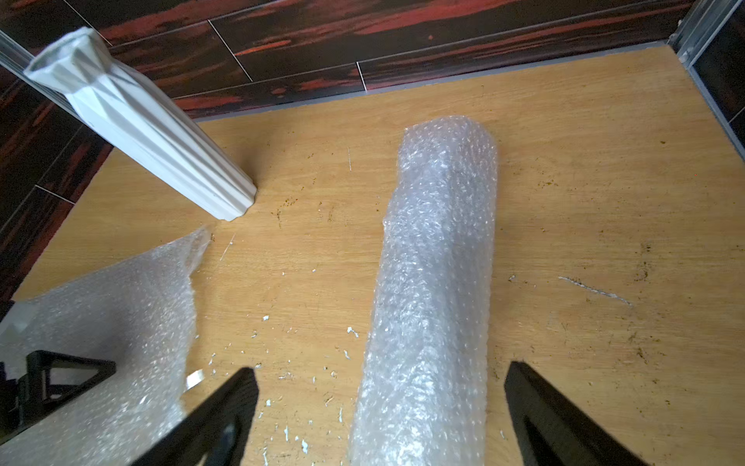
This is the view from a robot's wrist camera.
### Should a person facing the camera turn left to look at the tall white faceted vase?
no

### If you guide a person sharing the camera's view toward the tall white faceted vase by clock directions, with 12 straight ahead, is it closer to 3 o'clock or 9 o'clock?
9 o'clock

